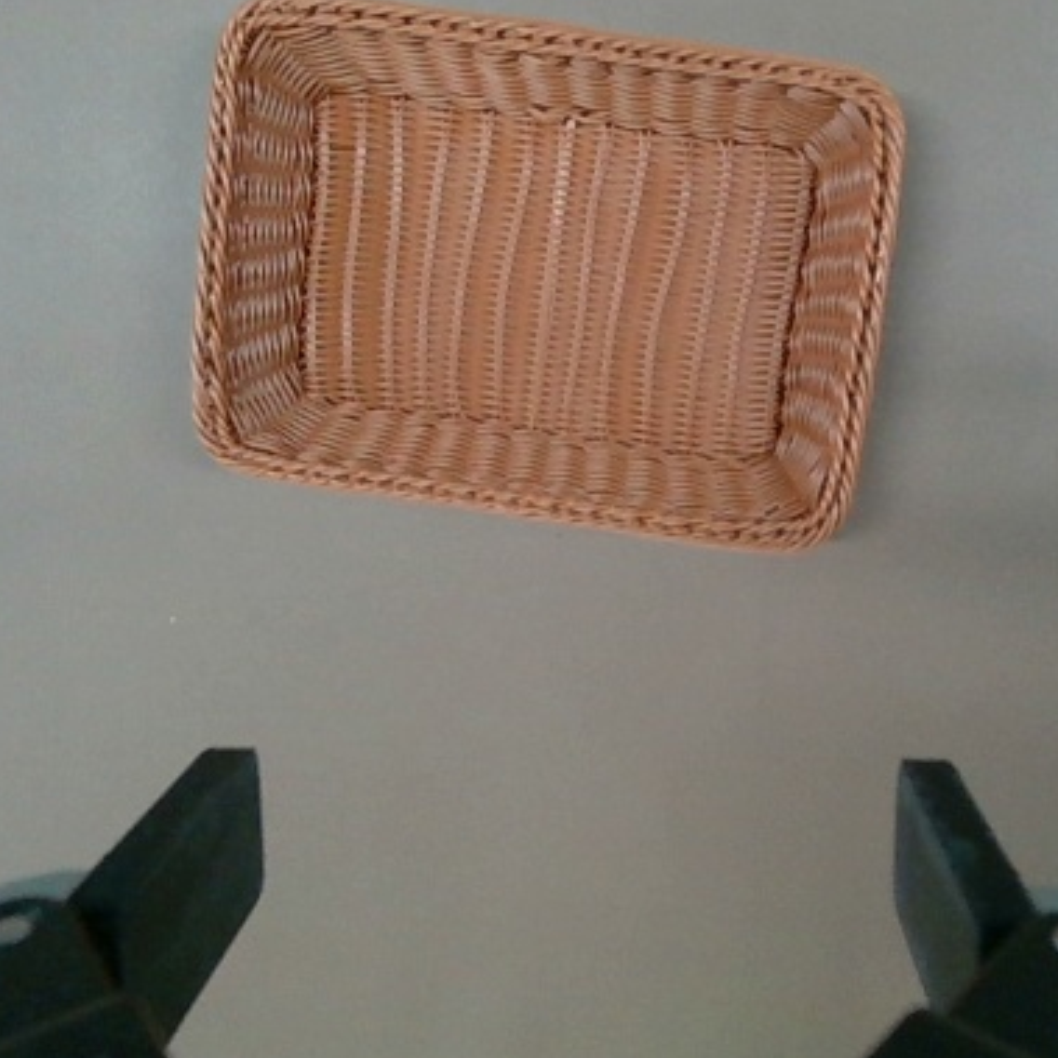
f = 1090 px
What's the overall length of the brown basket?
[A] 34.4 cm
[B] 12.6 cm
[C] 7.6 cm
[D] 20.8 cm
[A]
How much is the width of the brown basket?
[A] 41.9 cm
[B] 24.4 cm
[B]
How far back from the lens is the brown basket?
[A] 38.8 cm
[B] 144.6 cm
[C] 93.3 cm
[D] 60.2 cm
[D]
